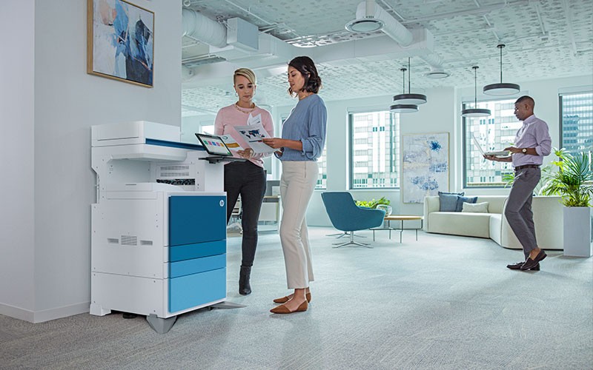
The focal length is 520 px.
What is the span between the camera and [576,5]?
6.59 metres

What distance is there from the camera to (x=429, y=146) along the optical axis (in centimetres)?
1170

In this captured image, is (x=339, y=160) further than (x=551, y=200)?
Yes

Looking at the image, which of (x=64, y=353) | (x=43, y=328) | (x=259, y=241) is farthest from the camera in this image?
(x=259, y=241)

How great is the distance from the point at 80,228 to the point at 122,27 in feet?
4.66

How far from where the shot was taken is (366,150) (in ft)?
43.1

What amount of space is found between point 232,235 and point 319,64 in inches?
133

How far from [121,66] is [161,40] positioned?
17.9 inches

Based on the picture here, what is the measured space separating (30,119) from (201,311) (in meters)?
1.57

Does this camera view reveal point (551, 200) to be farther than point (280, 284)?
Yes

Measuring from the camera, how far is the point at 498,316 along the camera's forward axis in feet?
10.7

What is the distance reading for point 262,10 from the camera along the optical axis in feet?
22.6

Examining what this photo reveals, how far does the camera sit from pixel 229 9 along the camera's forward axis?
683 centimetres

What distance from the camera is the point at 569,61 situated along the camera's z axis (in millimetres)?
9281

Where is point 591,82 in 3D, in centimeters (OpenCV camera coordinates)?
(580, -202, 1028)

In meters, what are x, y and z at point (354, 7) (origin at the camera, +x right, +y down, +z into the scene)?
(0.75, -2.30, 6.75)

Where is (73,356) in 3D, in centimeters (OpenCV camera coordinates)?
(-103, 80, 242)

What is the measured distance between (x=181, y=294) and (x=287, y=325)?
2.08 feet

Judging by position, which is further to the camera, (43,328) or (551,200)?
(551,200)

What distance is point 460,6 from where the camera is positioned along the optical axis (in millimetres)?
6699

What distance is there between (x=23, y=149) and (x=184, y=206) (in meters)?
1.08

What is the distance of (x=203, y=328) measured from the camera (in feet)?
9.60

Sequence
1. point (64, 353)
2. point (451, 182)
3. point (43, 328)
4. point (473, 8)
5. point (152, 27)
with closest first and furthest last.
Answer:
point (64, 353) → point (43, 328) → point (152, 27) → point (473, 8) → point (451, 182)
